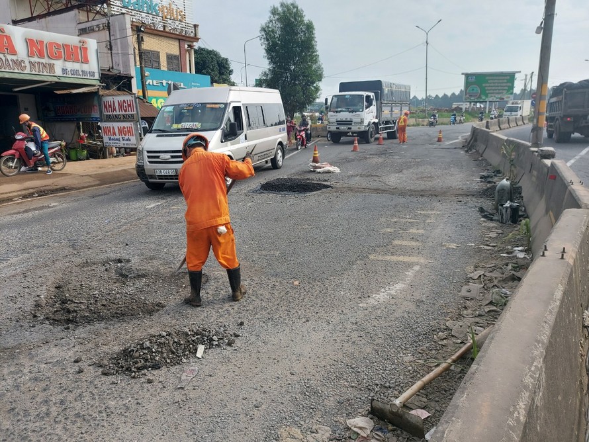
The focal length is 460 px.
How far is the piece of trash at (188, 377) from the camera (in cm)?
330.9
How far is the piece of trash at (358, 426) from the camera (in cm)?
273.6
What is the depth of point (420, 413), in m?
2.797
